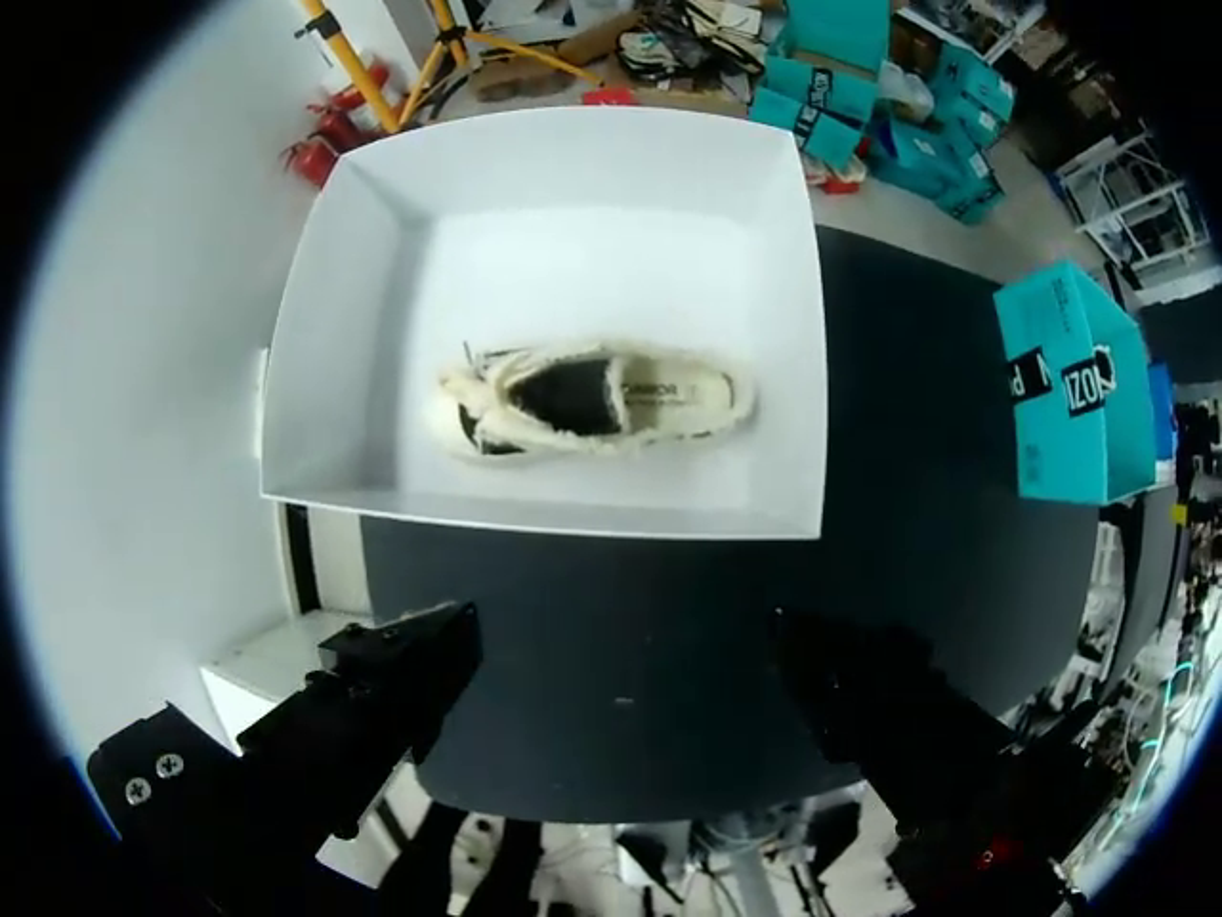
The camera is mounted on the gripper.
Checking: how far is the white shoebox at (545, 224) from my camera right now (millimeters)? Along the camera's viewing axis, the white shoebox at (545, 224) is 337 mm out.
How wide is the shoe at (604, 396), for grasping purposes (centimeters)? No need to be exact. To grasp the shoe at (604, 396), the gripper must open about 7 cm.
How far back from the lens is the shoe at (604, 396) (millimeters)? The shoe at (604, 396) lies at roughly 273 mm from the camera.
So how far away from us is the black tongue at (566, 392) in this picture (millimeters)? The black tongue at (566, 392) sits 281 mm from the camera.
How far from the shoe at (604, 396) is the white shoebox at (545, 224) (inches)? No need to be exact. The Euclidean distance from the white shoebox at (545, 224) to the shoe at (604, 396) measures 8 in.
